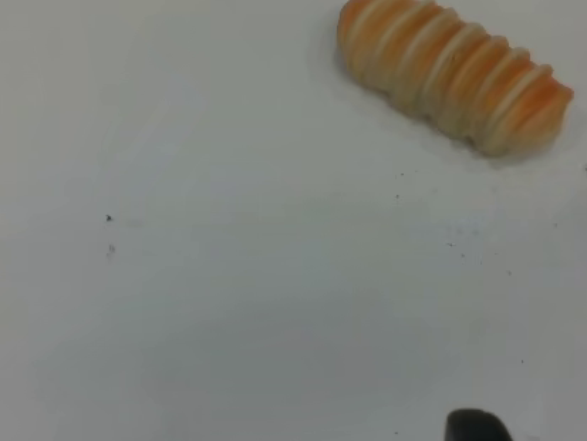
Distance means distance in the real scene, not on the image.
Q1. how far between point 471,17 and point 296,306
A1. ~8.9 inches.

Q2. how far between point 260,239 and point 213,381
A2. ~3.4 inches.

Q3. how far between point 40,158 and point 439,60
A3. ~9.3 inches.

Q4. How far is point 439,60 from where the picture was taken?
A4. ~19.2 inches.

Q5. For this image, is point 213,381 less than 9 inches away from the camera?
A5. No.

Q6. Tell me the distance from the viewpoint to point 260,239.
A6. ~19.0 inches.

Q7. Say whether point 40,158 is located less than 35 inches from the camera that shot this.
A7. Yes.

